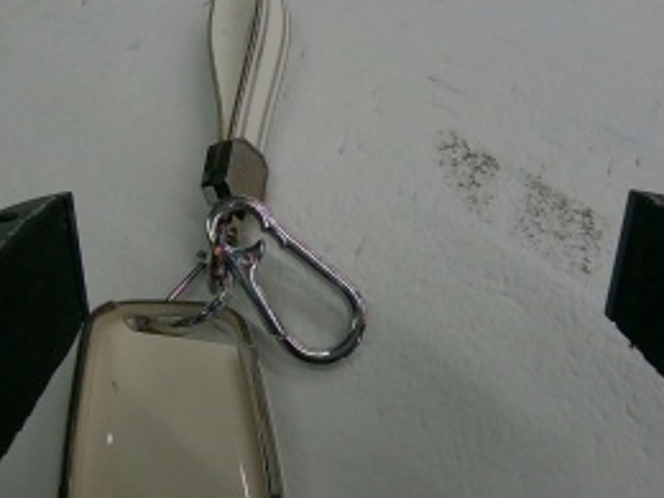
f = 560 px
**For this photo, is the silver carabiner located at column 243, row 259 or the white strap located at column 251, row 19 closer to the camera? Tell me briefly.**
The silver carabiner, it seems.

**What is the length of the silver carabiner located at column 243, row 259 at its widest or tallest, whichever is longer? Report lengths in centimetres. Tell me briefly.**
Somewhere around 4.6 centimetres.

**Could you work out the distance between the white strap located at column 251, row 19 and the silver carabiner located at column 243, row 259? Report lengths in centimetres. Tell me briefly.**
Estimated: 7.9 centimetres.

